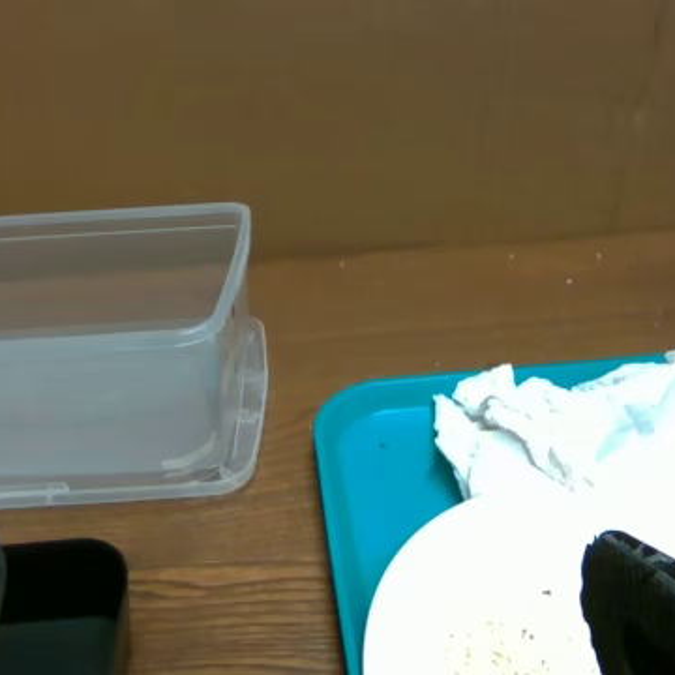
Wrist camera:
How would the gripper need to translate, in its own coordinates, for its tips to touch the plate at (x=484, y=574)? Measure in mm. Don't use digits. -> eighty-one millimetres right, one hundred thirty-four millimetres down, one hundred twenty millimetres forward
How far should the end effector advance along its axis to be level with the white napkin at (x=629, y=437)? Measure in mm. Don't use digits. -> one hundred ninety-three millimetres
What side-to-side motion aligns the claw with the white napkin? Measure in mm. Don't use digits. -> one hundred seventy-five millimetres right
